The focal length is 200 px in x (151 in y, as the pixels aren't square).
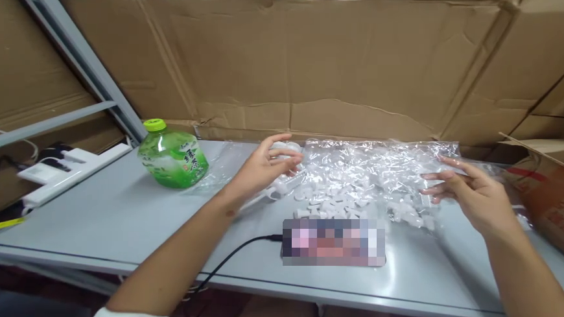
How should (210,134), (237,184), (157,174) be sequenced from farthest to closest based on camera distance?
(210,134)
(157,174)
(237,184)

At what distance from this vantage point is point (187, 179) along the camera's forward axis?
0.472 m

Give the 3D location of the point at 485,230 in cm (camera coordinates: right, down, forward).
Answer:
(26.0, 11.9, 25.8)

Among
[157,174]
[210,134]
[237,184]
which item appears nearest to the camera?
[237,184]

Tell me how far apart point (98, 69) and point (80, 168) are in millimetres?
313

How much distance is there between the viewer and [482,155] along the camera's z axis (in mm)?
512

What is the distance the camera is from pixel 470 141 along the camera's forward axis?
1.558 feet

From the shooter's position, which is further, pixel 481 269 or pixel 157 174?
pixel 157 174

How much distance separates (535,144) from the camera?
375 mm

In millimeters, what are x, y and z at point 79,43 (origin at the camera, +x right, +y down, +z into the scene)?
(-446, -338, 456)

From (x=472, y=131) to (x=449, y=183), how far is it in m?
0.323

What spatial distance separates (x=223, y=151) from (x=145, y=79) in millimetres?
317

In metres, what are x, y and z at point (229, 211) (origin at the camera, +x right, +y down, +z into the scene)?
(-0.067, 0.087, 0.303)

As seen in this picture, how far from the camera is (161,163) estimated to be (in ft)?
1.372

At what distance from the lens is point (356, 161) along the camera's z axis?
1.594ft

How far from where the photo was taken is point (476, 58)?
320mm

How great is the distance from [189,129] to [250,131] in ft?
0.625

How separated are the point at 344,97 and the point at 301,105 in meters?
0.116

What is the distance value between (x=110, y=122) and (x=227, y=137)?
34.6cm

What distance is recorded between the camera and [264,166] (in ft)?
1.003

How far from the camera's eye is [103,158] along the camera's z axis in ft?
1.918
